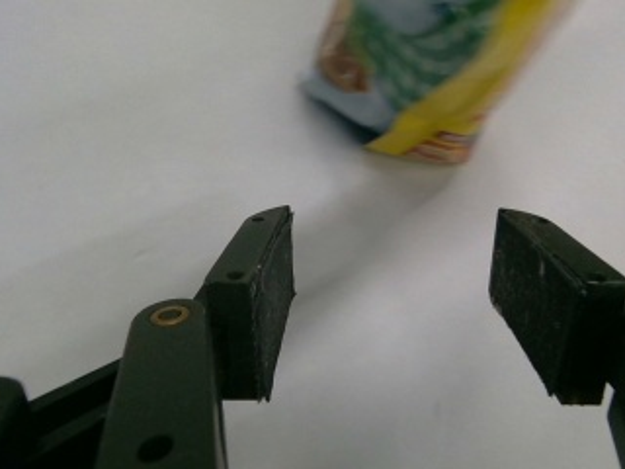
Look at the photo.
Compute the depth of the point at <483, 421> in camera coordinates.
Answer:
5.5 inches.
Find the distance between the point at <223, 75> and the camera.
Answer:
6.7 inches.
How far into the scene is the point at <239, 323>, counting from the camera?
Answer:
3.0 inches.
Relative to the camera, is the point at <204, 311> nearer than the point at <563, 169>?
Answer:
Yep.
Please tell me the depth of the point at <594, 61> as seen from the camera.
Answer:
8.6 inches.
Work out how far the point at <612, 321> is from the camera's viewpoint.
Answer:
2.7 inches.
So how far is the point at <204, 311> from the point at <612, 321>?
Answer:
2.7 inches.
